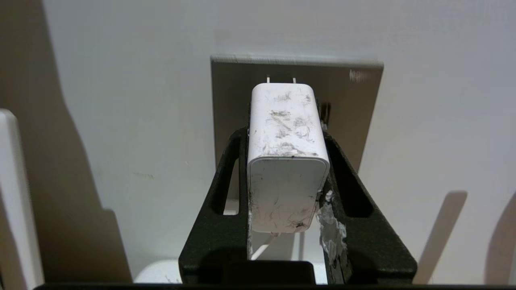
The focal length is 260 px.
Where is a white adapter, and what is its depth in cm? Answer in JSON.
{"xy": [287, 154], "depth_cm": 9.1}
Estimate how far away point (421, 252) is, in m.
0.198
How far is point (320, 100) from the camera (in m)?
0.144
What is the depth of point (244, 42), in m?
0.141
